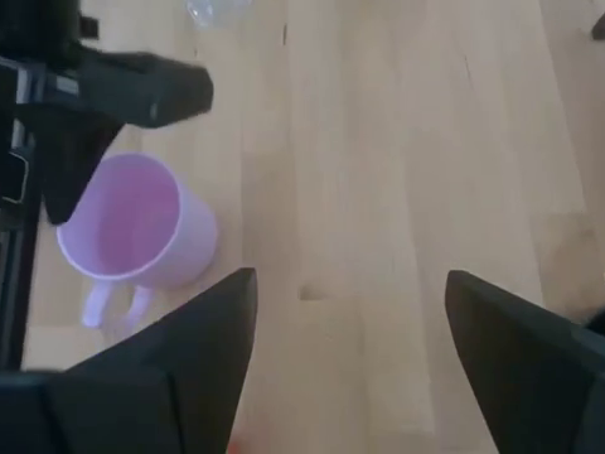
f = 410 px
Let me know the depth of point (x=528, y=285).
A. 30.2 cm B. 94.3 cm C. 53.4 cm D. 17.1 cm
A
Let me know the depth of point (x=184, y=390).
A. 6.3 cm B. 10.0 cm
A
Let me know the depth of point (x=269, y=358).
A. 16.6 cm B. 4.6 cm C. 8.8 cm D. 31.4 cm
D
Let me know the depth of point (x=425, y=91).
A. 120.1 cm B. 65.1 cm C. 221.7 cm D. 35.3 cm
D
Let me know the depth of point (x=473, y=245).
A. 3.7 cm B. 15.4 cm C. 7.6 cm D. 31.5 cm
D
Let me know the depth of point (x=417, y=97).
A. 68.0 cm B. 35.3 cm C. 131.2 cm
B
